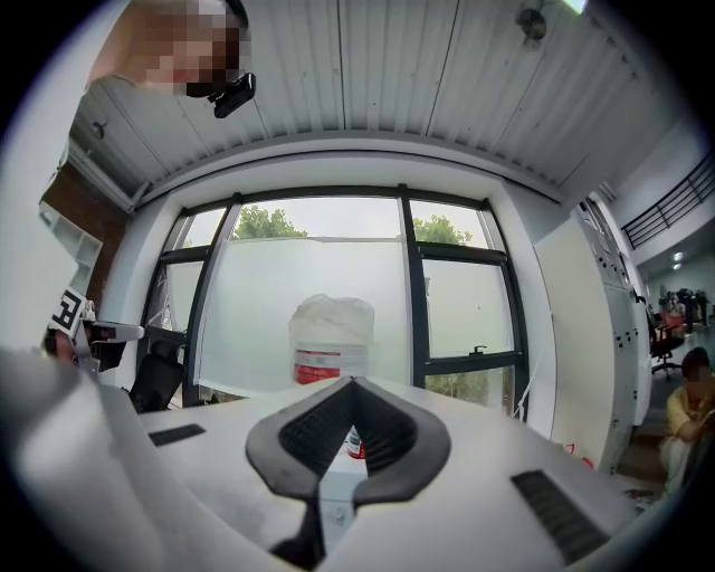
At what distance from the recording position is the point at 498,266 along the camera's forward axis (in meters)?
1.188

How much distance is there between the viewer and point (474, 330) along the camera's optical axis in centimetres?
103.7

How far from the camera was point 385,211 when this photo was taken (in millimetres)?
1393

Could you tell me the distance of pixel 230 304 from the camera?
1128 mm

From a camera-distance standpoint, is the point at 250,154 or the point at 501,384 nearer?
the point at 501,384

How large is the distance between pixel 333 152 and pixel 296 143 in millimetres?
317

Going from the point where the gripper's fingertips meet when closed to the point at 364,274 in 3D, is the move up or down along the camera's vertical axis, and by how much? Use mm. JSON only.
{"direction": "up", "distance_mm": 173}

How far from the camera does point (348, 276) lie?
1183 millimetres

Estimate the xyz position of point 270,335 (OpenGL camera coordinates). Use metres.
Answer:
(-0.594, -0.304, -1.063)

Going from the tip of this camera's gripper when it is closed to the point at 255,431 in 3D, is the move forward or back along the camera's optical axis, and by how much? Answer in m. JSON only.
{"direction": "back", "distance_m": 0.064}

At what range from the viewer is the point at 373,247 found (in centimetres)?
125.8

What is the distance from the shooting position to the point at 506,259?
3.823ft

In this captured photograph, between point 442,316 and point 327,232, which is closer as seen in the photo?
point 442,316

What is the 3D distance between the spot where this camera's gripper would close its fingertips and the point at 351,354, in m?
0.358

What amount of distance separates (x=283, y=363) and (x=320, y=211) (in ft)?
4.087

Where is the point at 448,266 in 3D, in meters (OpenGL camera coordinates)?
(0.679, 0.186, -1.174)

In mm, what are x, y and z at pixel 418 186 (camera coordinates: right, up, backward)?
(567, 990, -1391)

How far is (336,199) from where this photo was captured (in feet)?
4.721

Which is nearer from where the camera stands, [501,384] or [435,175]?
[501,384]

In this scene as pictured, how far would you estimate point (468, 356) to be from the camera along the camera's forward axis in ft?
3.189

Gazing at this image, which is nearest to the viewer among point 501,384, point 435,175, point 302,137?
point 501,384

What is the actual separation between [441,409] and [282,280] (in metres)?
1.271

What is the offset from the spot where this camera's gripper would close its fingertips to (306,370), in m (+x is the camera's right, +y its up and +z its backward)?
(-0.132, -0.162, -0.318)

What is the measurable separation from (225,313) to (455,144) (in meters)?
2.423

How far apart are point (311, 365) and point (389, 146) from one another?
160.6 cm

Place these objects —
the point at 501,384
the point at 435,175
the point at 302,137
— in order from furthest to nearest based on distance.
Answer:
the point at 435,175, the point at 302,137, the point at 501,384

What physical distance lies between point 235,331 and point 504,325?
2.026 meters
